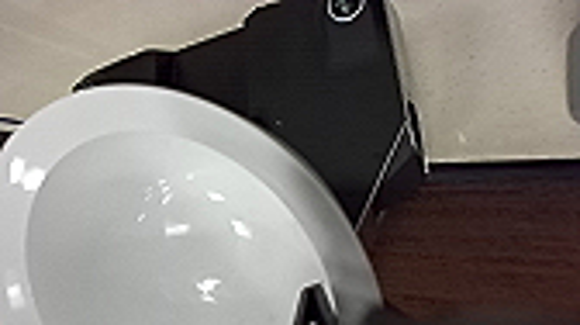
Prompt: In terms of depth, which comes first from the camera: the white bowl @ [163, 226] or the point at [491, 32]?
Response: The white bowl @ [163, 226] is closer.

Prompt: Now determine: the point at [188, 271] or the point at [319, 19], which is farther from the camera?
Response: My answer is the point at [319, 19].

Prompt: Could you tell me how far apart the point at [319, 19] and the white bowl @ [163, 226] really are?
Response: 33.8 cm or so.

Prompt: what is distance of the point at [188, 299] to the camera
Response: It's 16.5 cm away.

